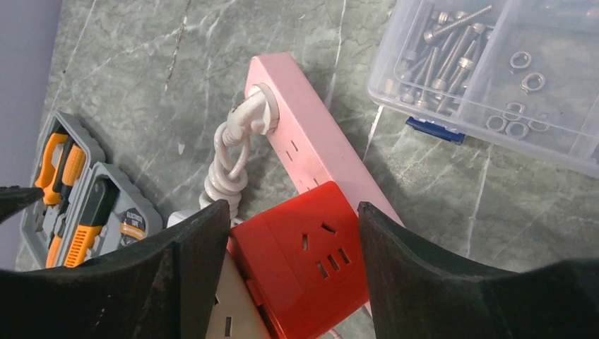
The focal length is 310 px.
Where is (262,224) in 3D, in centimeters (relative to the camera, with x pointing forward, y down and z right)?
(14.0, 2.6, -1.9)

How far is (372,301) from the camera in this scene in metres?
0.121

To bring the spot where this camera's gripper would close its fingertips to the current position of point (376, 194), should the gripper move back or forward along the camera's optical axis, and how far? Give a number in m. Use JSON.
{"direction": "forward", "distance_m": 0.023}

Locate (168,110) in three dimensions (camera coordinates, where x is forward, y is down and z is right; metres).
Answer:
(0.313, -0.059, -0.140)

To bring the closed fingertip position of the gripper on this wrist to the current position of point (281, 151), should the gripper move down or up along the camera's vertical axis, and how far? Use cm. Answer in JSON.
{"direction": "up", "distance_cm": 3.0}

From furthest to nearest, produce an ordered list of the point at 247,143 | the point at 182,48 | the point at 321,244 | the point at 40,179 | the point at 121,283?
1. the point at 40,179
2. the point at 182,48
3. the point at 247,143
4. the point at 321,244
5. the point at 121,283

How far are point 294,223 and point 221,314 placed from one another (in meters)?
0.049

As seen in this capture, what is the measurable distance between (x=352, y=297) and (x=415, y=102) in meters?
0.101

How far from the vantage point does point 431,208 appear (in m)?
0.186

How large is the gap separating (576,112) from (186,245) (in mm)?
190

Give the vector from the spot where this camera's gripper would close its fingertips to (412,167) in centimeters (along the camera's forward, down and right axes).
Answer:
(4.3, -1.9, 7.3)

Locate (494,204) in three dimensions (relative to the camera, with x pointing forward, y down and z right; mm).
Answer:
(170, 20, 106)

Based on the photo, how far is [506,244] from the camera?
0.167 metres

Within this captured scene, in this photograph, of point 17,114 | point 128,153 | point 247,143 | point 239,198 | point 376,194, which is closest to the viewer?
point 376,194

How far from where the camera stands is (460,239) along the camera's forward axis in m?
0.178

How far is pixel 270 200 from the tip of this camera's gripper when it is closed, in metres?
0.101

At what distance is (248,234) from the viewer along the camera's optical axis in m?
0.136

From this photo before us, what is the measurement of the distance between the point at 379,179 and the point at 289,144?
0.064 meters

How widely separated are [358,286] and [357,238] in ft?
0.071

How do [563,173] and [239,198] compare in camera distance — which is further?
[239,198]

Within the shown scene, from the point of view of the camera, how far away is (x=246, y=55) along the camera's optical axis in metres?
0.262

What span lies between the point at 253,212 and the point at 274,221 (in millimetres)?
118

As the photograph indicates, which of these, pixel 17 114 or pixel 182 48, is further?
pixel 17 114

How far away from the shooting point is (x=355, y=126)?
212mm

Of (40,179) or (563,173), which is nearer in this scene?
(563,173)

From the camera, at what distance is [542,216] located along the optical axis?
0.159 m

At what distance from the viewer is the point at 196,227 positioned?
10.6 centimetres
